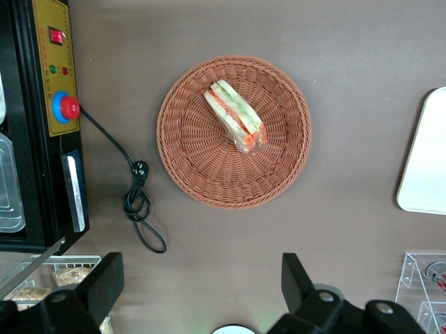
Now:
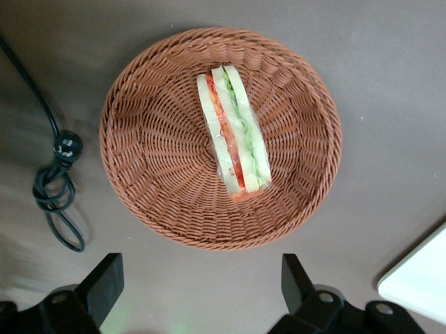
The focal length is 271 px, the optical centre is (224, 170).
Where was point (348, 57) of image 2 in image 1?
[287, 49]
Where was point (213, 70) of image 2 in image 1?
[211, 86]
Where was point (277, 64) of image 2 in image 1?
[244, 66]
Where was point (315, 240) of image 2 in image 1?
[328, 181]
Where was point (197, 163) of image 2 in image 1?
[222, 149]
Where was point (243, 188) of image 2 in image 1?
[249, 133]
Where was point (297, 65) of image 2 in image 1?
[255, 62]
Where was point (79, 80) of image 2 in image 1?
[137, 126]
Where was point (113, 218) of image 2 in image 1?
[180, 216]
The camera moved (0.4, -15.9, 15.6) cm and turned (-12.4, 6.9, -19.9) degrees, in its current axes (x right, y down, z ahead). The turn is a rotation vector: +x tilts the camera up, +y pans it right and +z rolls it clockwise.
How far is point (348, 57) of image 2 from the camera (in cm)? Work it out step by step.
Match in image 1: (287, 49)
Lens distortion: small
Corrected for the turn = (287, 49) rotated by (12.4, -6.9, 19.9) degrees = (310, 4)
Parallax in y = 4 - 57 = -53 px
Pixels from centre = 4 - 170 = -166 px
Depth = (focal length · move down - pixels from centre · move ahead) / parallax = (271 · (-15.9) - (-166) · 15.6) / (-53) = (-4308.9 - (-2589.6)) / (-53) = -1719.3 / (-53) = 32.4 cm
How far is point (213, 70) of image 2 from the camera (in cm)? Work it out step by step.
Match in image 1: (211, 86)
Lens distortion: small
Corrected for the turn = (211, 86) rotated by (12.4, -6.9, 19.9) degrees = (219, 11)
Parallax in y = 11 - 70 = -59 px
Pixels from centre = 11 - 170 = -159 px
Depth = (focal length · move down - pixels from centre · move ahead) / parallax = (271 · (-15.9) - (-159) · 15.6) / (-59) = (-4308.9 - (-2480.4)) / (-59) = -1828.5 / (-59) = 31.0 cm
